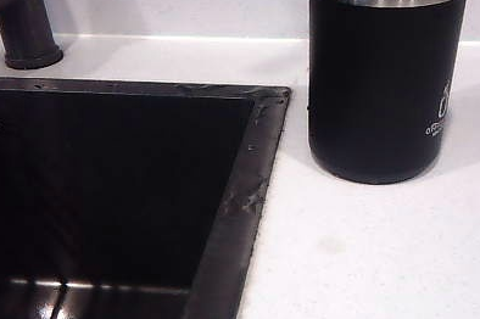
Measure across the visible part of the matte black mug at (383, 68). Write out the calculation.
Physical size ~ 8.0 cm
Endpoints: (310, 68), (454, 69)
Size in the image = sqrt((454 - 310)**2 + (69 - 68)**2) = 144 px
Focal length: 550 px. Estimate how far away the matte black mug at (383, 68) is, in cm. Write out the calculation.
Distance = focal length * physical size / size in the image = 550 * 8.0 / 144 = 30.6 cm
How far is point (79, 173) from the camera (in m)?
0.475
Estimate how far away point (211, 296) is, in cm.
25.6
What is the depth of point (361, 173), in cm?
33.0
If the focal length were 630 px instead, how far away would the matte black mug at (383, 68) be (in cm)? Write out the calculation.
Distance = focal length * physical size / size in the image = 630 * 8.0 / 144 = 35.0 cm
